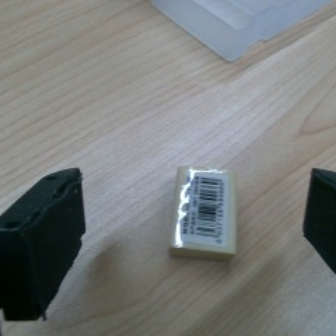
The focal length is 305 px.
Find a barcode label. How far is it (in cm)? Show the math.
Location: (203, 212)
Endpoints: (182, 207), (226, 209)
Size in the image = sqrt((226 - 182)^2 + (209 - 207)^2) = 44 px
Actual size ≈ 1.6 cm
Depth = focal length * actual size / size in the image = 305 * 1.6 / 44 = 11.1 cm
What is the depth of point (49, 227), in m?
0.071
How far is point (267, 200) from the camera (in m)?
0.124
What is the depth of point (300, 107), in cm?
14.8
